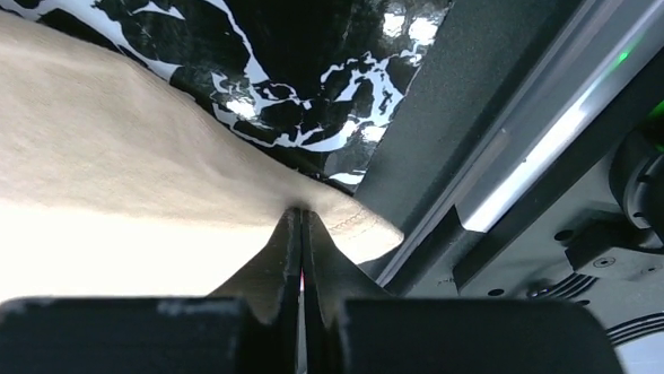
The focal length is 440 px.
(1) Operator check: the tan cloth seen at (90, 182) left or right of TCP?
Solution: left
(2) i need the depth for the tan cloth
Use millimeters.
Solution: 140
